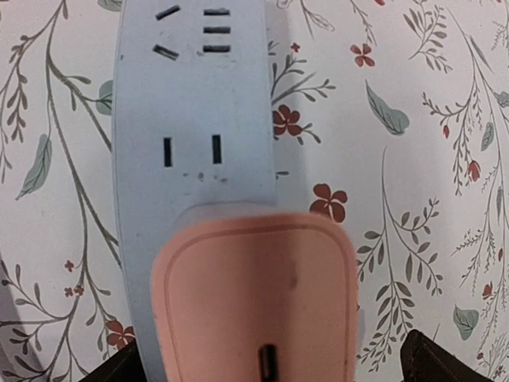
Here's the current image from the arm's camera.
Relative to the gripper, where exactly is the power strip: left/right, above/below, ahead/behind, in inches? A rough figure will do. Left by 1 in / up by 3 in / forward by 0 in
